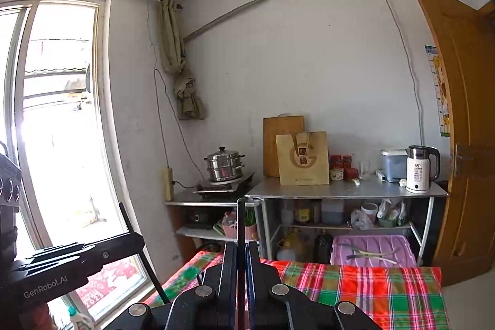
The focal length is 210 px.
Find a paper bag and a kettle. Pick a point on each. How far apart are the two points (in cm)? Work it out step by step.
Paper bag: at (302, 153), depth ≈ 121.6 cm
Kettle: at (419, 179), depth ≈ 79.2 cm
Gap across the image ≈ 57.0 cm
Depth gap = 121.6 - 79.2 = 42.4 cm
Total distance = √(gap across the image² + depth gap²) = √(57.0² + 42.4²) = 71.0 cm
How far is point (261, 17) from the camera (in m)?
1.232
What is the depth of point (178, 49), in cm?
134.7
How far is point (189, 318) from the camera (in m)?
0.063
